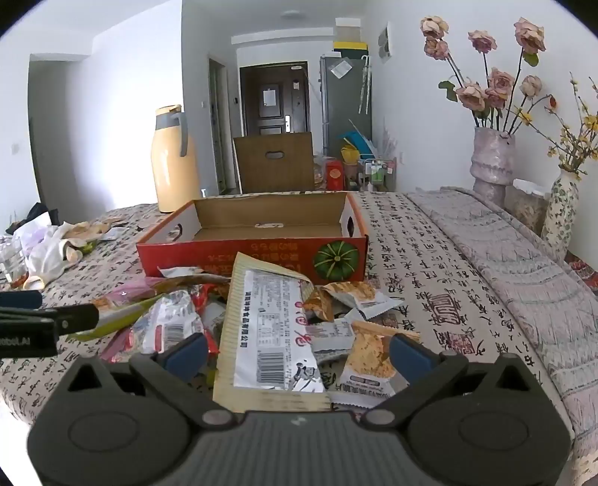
(1) Distance of the point at column 276, row 175 from the lens in mm? A rough figure will do. Spell it out.
Solution: One thousand three hundred twenty-three millimetres.
(2) So how far away from us is the point at column 116, row 196 in this picture in mm? A rough figure will do. Spell it out.
Solution: Two thousand eight hundred forty-eight millimetres.
(3) From where this photo was taken, how far away is the point at column 510, row 237 in mm? A rough figure will do. Spell it out.
Solution: Four hundred sixty-three millimetres.
(4) Tell me the distance between the point at column 183, row 236 and the point at column 276, row 175. Measure in mm. A rough figure will do. Spell it out.
Solution: Nine hundred twenty-two millimetres.
(5) The point at column 129, row 157 nearer to the lens than the point at column 183, row 236?
Solution: No.
(6) Depth estimate for the point at column 512, row 205, please. Measure in mm. A rough figure will do. Spell it out.
Solution: Five hundred thirty-two millimetres.
